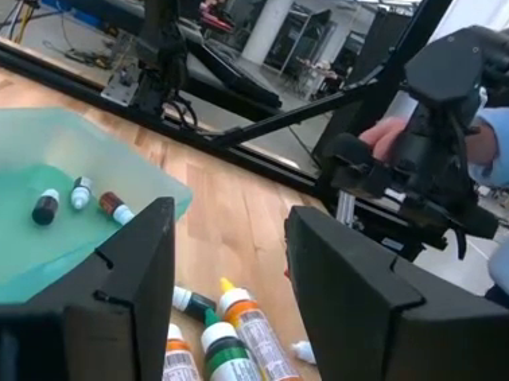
> What is the distance that the fingertips are from the orange-labelled bottle at (239, 311), in cm? Use a full sentence.
The gap between the jaw tips and the orange-labelled bottle at (239, 311) is about 25.6 cm.
